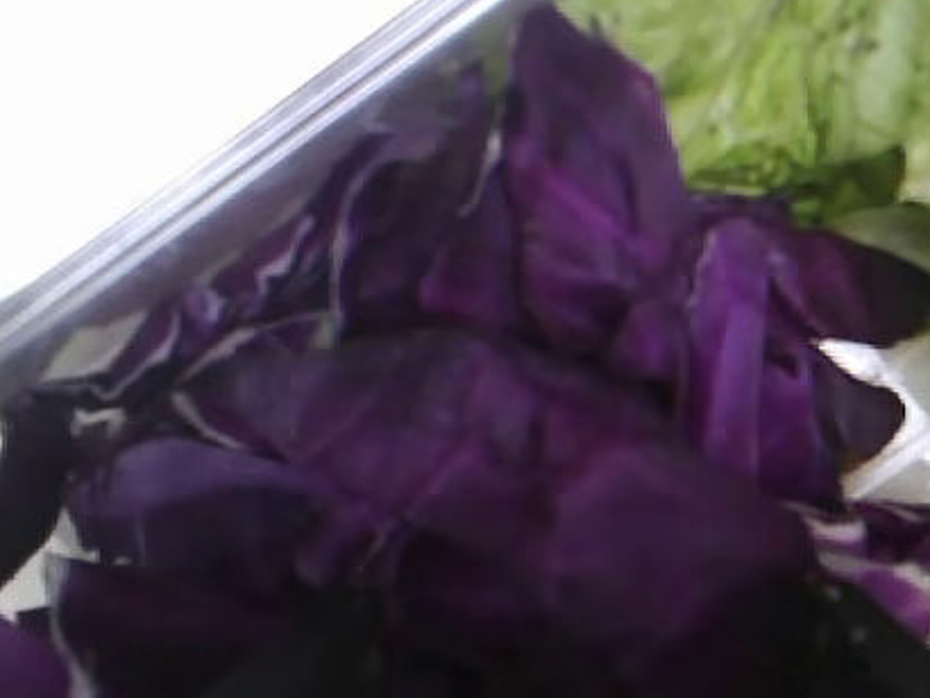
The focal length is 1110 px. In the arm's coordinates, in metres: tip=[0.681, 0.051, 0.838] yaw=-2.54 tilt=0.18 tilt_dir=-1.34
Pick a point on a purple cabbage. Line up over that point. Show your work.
Purple cabbage: at (513, 483)
Going straight down, the gripper lands at: (589, 644)
Error right in the picture ~ -0.008 m
Error up in the picture ~ 0.018 m
Picture right, in the arm's axes = (cos(yaw), sin(yaw)) = (cos(-2.54), sin(-2.54)) = (-0.824, -0.566)
Picture up, in the arm's axes = (-sin(yaw), cos(yaw)) = (0.566, -0.824)
Move = error right * picture right + error up * picture up = -0.008 * (-0.824, -0.566) + 0.018 * (0.566, -0.824) = (0.017, -0.010) m
Target = tip + move = (0.681, 0.051) + (0.017, -0.010) = (0.698, 0.041) m
Length of the move = sqrt(0.017**2 + (-0.010)**2) = 0.01972 m
Lined up before the move (within 0.02 m)? 0.01972 < 0.02, so yes
